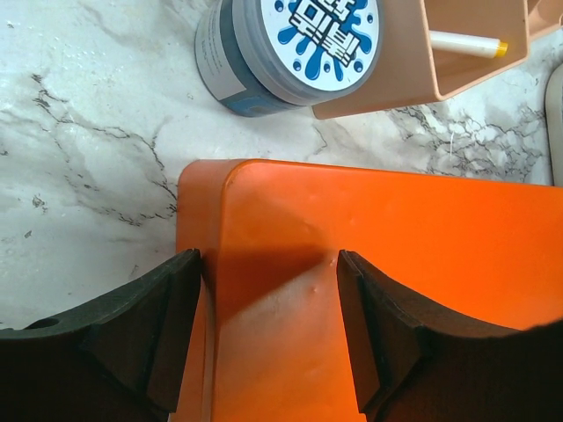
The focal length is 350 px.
As far as I can tell, the spot at pixel (334, 347) is 17 cm from the camera.
Between the spot at pixel (364, 398) and the spot at pixel (140, 245), the one lying at greater depth is the spot at pixel (140, 245).
Comparing the spot at pixel (380, 156) with the spot at pixel (202, 212), the nearer to the camera is the spot at pixel (202, 212).
The spot at pixel (47, 204) appears at a camera distance of 16 cm.
The spot at pixel (194, 301) lies at roughly 14 cm from the camera.
